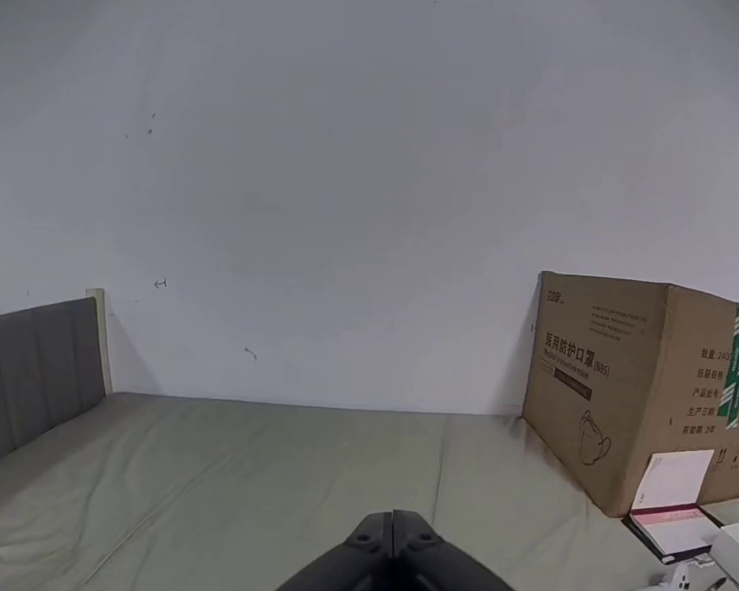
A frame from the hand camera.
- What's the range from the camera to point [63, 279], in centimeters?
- 116 cm.
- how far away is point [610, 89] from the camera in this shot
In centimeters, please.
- 107 cm.
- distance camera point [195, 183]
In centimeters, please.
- 113 cm.
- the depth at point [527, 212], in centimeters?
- 112 cm.
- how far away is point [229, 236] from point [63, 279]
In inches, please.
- 29 in.
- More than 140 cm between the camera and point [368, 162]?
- No.
